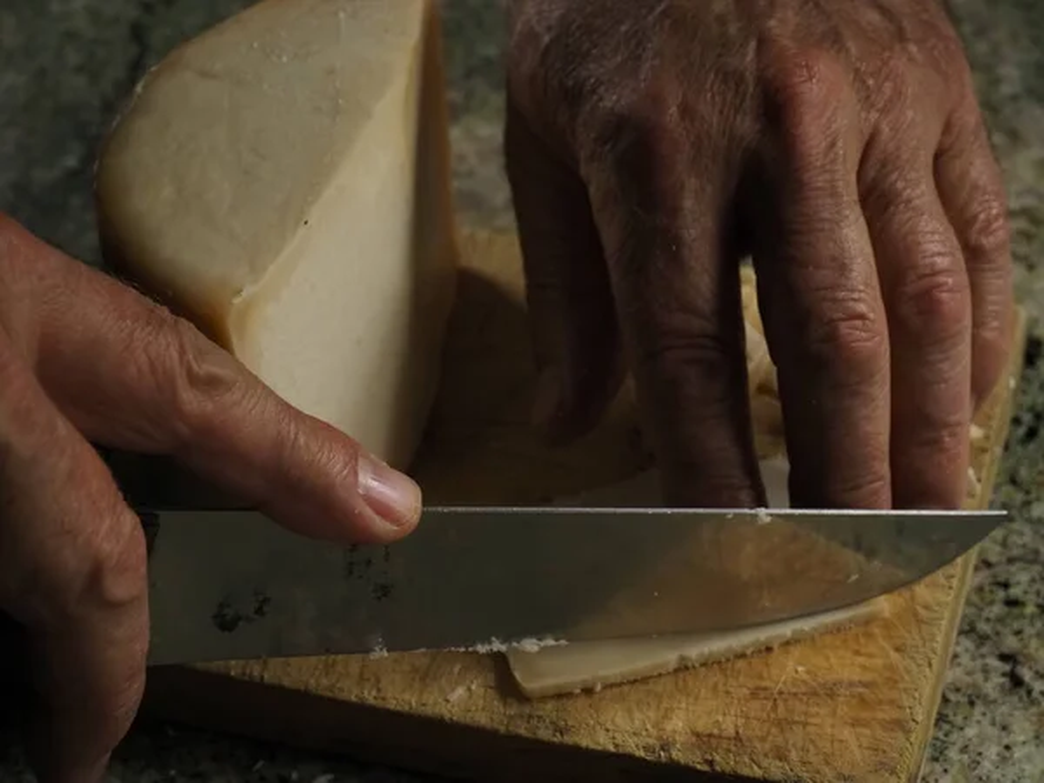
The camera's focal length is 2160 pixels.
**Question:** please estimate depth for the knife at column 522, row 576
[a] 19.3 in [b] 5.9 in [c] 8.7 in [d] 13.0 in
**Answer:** a

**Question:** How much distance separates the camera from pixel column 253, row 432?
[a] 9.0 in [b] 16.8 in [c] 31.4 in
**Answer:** b

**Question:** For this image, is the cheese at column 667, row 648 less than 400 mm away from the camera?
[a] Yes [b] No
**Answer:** b

